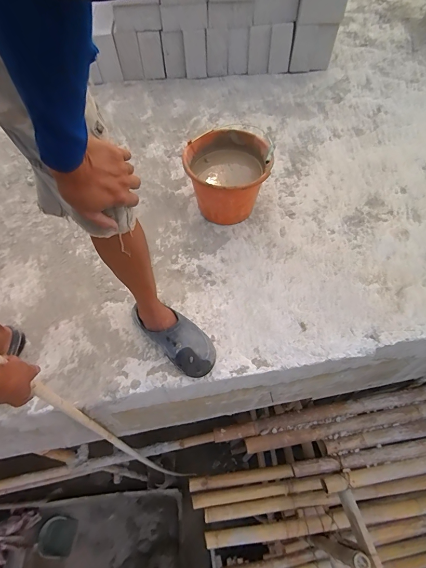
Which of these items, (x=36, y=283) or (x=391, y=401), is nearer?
(x=36, y=283)

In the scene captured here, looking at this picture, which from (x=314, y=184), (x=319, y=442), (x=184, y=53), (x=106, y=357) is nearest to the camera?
(x=106, y=357)

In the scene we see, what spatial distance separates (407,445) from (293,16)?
72.00 inches

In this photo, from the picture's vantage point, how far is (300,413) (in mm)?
1351

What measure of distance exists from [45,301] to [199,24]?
1307 mm

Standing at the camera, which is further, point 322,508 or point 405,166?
point 322,508

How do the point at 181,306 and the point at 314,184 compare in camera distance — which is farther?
the point at 314,184

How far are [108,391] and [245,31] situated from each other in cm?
157.0

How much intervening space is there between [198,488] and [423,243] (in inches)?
59.56

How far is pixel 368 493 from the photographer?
1668 mm

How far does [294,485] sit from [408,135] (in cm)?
172.1

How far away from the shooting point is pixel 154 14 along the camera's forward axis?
1375 mm

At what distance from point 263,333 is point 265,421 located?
612mm

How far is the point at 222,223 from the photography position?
1077mm

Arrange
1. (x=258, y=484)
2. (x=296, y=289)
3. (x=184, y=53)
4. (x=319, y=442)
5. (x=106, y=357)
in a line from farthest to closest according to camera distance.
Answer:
(x=258, y=484) > (x=184, y=53) > (x=319, y=442) > (x=296, y=289) > (x=106, y=357)

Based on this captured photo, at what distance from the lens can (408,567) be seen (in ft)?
6.458

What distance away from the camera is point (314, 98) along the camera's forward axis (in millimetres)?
1477

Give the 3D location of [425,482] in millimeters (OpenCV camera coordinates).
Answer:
(1127, 1055, 1743)

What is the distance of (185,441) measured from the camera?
73.20 inches

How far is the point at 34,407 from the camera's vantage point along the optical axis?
2.612 ft

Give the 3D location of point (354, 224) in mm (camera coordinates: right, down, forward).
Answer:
(476, -201, 1107)

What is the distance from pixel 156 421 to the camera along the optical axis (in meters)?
1.056

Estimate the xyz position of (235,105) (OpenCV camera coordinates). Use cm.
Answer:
(10.1, -79.6, 146.1)
